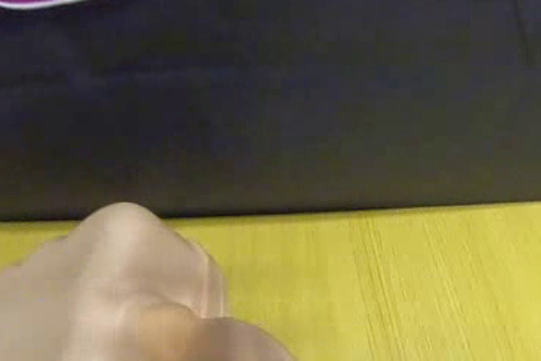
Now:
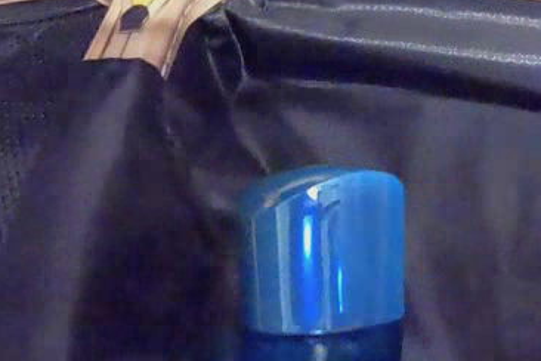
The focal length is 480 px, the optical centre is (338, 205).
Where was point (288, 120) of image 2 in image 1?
out of view
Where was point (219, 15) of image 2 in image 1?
hidden
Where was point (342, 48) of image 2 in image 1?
out of view
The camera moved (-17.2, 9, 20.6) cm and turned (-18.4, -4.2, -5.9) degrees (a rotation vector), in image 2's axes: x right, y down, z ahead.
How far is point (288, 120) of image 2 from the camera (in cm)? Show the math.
Match in image 1: out of view, so can't triangulate
Depth by eye ~ 20.0 cm
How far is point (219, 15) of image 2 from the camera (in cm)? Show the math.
Match in image 1: hidden, so can't triangulate
Depth by eye ~ 17.2 cm
